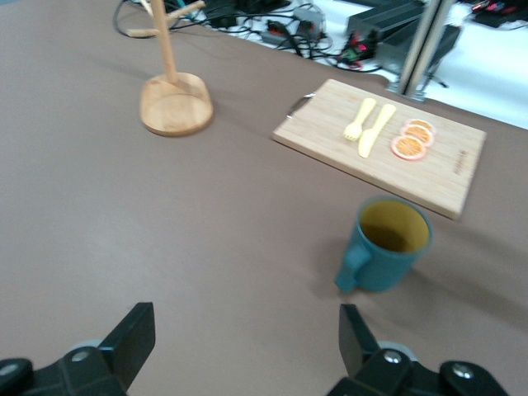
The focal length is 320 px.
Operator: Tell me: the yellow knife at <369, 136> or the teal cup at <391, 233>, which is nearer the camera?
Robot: The teal cup
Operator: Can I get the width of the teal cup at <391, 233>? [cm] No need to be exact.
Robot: 7 centimeters
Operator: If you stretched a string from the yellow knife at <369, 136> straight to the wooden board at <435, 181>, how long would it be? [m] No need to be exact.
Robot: 0.14 meters
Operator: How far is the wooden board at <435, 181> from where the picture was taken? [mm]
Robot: 513 millimeters
